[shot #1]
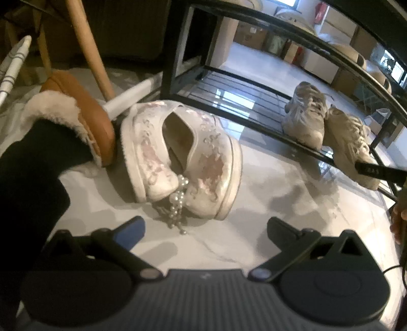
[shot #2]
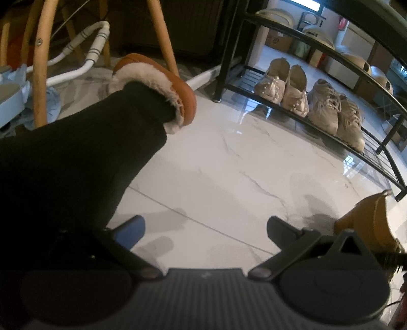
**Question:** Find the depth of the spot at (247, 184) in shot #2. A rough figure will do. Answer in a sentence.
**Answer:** The distance between the camera and the spot at (247, 184) in shot #2 comes out to 31 centimeters.

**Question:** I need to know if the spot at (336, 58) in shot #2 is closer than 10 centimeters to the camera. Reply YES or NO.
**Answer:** NO

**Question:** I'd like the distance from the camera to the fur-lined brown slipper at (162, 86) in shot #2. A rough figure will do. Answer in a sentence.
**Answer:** The camera sees the fur-lined brown slipper at (162, 86) in shot #2 at a depth of 30 centimeters.

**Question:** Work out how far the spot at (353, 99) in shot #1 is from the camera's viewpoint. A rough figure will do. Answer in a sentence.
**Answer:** The depth of the spot at (353, 99) in shot #1 is 184 centimeters.

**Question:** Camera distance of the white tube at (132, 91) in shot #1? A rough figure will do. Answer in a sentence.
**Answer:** Relative to the camera, the white tube at (132, 91) in shot #1 sits at a depth of 29 centimeters.

